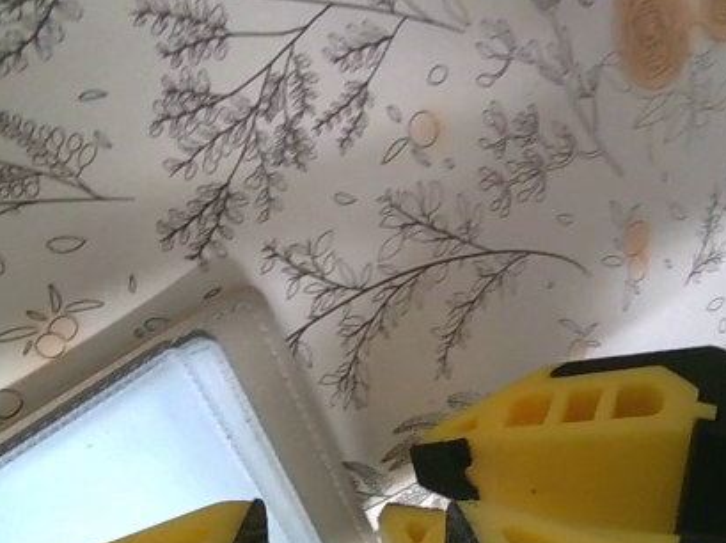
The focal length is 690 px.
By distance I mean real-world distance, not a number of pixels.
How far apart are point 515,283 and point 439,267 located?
0.095 ft

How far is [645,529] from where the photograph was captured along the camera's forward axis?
0.141 metres

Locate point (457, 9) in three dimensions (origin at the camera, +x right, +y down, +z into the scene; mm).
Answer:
(23, -64, 170)

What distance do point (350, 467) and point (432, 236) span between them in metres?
0.060

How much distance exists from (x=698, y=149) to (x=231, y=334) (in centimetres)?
17.7

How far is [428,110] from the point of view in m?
0.169

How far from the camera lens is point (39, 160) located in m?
0.120

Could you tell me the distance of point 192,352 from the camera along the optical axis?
14.0cm

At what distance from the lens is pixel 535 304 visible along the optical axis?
0.199m

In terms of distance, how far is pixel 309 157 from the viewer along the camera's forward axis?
0.496 ft

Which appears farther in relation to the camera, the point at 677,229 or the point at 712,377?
the point at 677,229

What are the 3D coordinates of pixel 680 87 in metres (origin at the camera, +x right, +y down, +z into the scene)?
(0.103, -0.060, 0.227)

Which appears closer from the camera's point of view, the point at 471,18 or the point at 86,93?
the point at 86,93

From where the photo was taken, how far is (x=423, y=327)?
176 millimetres

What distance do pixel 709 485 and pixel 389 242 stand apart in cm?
8.4

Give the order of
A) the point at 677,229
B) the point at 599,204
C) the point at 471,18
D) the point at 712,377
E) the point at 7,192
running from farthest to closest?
1. the point at 677,229
2. the point at 599,204
3. the point at 471,18
4. the point at 712,377
5. the point at 7,192

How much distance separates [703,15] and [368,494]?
18.7 centimetres

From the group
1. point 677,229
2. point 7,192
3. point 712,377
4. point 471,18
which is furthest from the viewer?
point 677,229

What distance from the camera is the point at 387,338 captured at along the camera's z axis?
17.0 centimetres

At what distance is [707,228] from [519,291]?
96mm

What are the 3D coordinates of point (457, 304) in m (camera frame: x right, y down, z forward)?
(0.024, 0.009, 0.182)

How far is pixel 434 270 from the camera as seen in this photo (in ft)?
0.576

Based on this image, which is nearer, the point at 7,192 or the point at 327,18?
the point at 7,192
